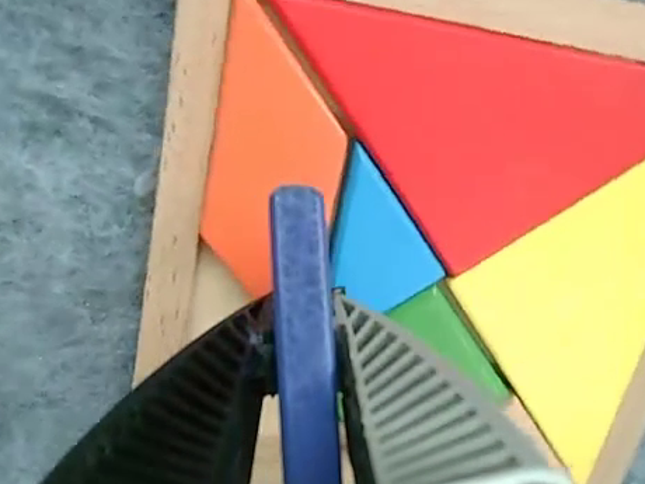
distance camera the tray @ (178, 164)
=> around 4.7in
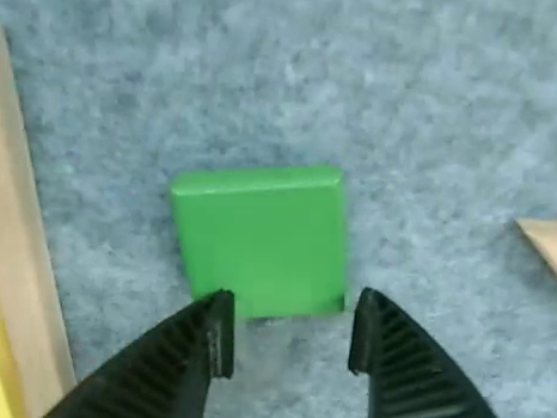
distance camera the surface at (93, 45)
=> around 4.1in
